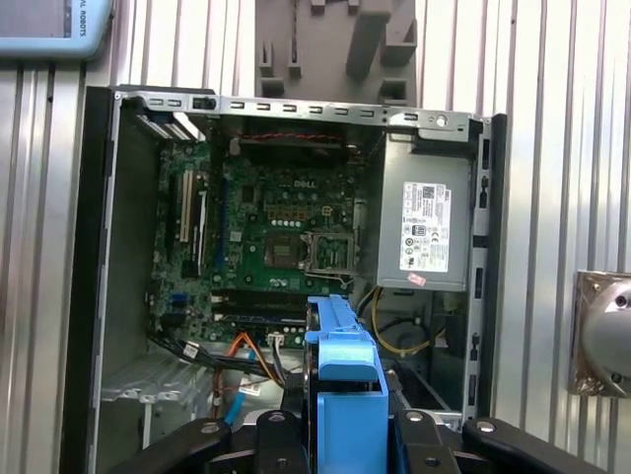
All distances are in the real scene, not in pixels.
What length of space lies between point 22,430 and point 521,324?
65.5cm

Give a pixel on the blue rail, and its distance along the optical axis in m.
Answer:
(344,370), 0.119 m

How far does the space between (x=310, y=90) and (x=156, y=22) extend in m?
0.222

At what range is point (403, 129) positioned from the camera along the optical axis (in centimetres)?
34.0

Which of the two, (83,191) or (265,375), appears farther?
(265,375)

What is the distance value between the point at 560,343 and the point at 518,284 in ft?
0.312

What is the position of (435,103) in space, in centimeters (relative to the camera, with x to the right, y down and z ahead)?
(16.0, -18.1, 51.1)

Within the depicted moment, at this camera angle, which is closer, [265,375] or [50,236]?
[265,375]

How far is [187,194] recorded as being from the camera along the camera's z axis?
47.0cm

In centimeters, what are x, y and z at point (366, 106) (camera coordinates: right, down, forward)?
(4.5, -11.4, 33.0)

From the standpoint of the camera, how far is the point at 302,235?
48.2cm

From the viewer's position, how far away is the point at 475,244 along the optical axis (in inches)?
13.24

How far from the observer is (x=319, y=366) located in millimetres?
120

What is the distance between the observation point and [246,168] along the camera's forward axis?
1.589ft

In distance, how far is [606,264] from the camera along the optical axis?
0.511 meters

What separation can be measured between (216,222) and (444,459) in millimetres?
387

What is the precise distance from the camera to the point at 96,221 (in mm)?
326

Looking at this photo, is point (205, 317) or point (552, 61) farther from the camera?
point (552, 61)
